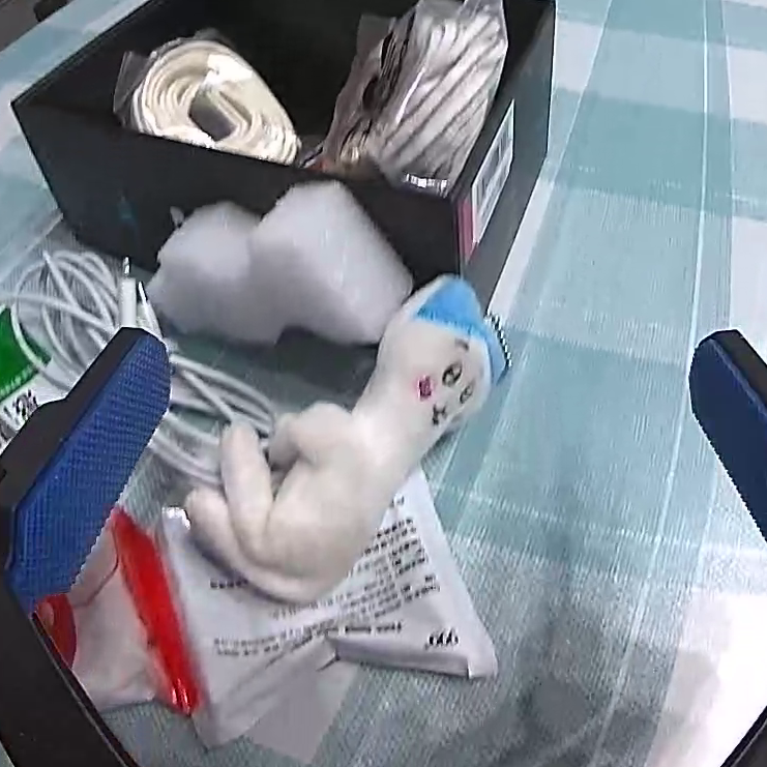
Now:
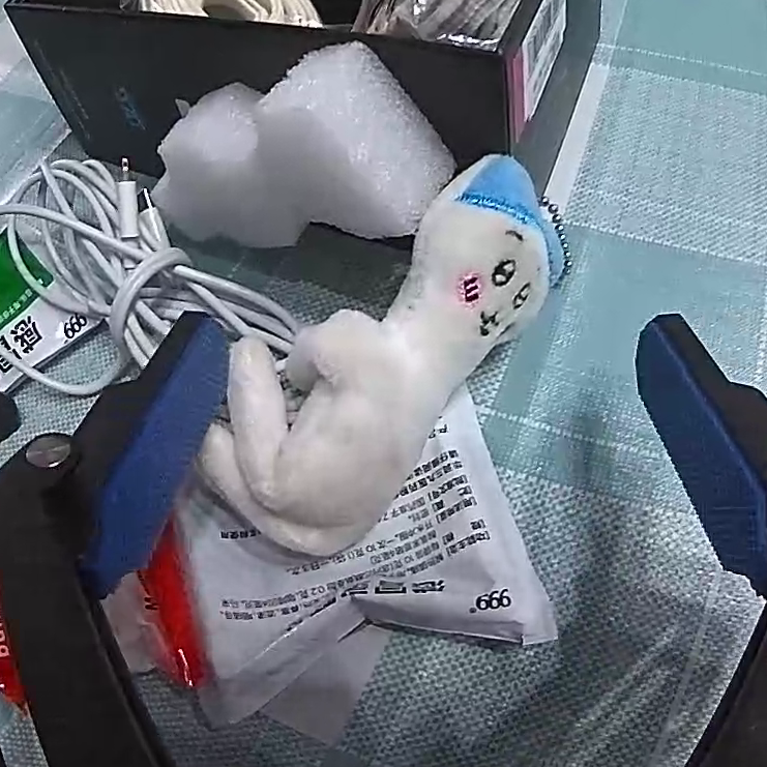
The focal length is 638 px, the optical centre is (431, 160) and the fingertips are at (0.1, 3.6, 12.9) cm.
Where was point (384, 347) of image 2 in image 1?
[353, 433]
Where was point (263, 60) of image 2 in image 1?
[250, 182]
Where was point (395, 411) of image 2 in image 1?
[362, 484]
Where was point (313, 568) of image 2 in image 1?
[291, 613]
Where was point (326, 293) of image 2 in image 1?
[301, 383]
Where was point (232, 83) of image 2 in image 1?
[223, 200]
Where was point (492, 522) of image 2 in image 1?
[441, 576]
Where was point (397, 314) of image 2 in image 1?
[364, 406]
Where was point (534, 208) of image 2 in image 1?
[479, 321]
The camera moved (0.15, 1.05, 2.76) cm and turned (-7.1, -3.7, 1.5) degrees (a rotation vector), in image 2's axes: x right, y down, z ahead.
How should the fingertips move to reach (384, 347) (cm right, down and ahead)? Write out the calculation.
Same point in image 1: (353, 433)
Lens distortion: too large to triangulate
Depth by eye: about 11.4 cm
Right of the camera: about -0.9 cm
Down from the camera: about 3.5 cm
Offset = (right, down, depth) - fingertips = (-0.9, 3.5, 11.4) - (0.1, 3.6, 12.9) = (-1.0, -0.1, -1.5) cm
Is that point where the fingertips would close? yes
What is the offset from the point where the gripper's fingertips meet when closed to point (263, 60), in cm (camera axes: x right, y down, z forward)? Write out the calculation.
Same point in image 1: (250, 182)
Lens distortion: too large to triangulate
Depth by eye: about 14.3 cm
Right of the camera = (x - centre x) * depth / focal length = (263 - 431) * 14.3 / 638 = -3.8 cm
Down from the camera = (y - centre y) * depth / focal length = (60 - 160) * 14.3 / 638 = -2.2 cm
Offset = (right, down, depth) - fingertips = (-3.8, -2.2, 14.3) - (0.1, 3.6, 12.9) = (-3.9, -5.8, 1.4) cm
Is that point where the fingertips would close? no
